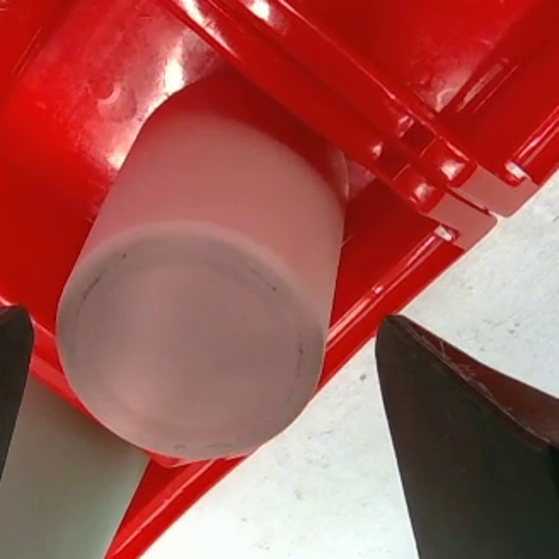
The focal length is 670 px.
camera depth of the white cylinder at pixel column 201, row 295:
14.4 centimeters
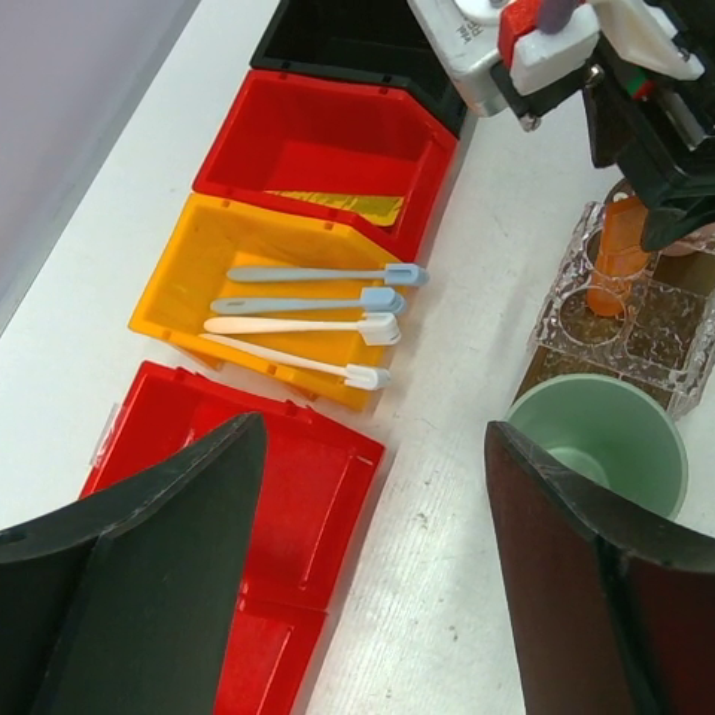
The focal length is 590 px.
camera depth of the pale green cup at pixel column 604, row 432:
32.9 centimeters
